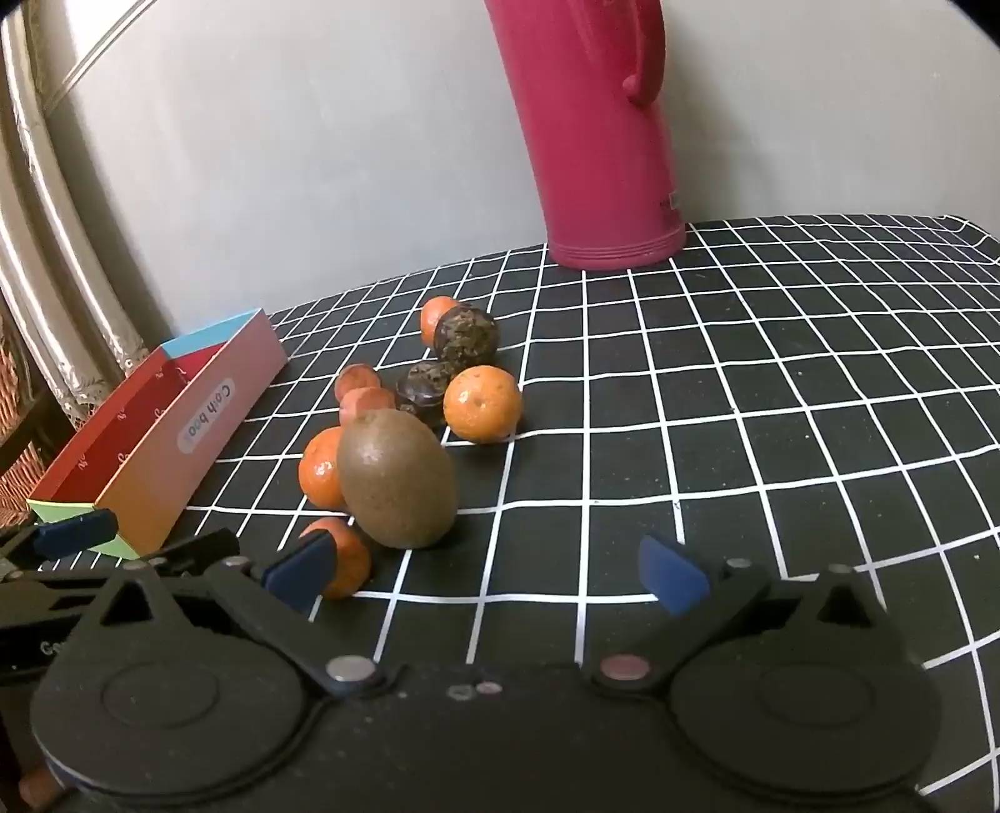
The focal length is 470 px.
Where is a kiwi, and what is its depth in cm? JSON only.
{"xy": [397, 475], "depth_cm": 17.0}
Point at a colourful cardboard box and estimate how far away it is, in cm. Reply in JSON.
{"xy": [144, 453], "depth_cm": 25.9}
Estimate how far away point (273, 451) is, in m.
0.292
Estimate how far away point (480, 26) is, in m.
0.318
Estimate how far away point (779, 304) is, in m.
0.238
